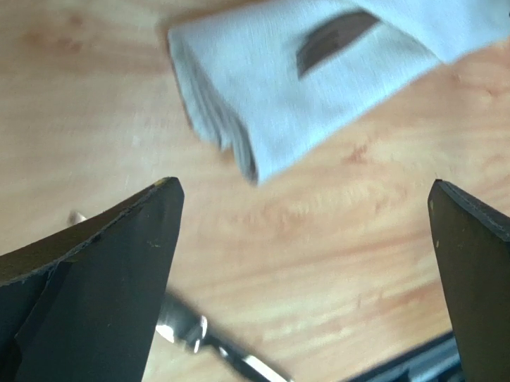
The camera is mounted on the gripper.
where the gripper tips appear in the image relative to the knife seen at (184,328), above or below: above
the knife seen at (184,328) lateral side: left
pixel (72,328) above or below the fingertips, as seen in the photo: below
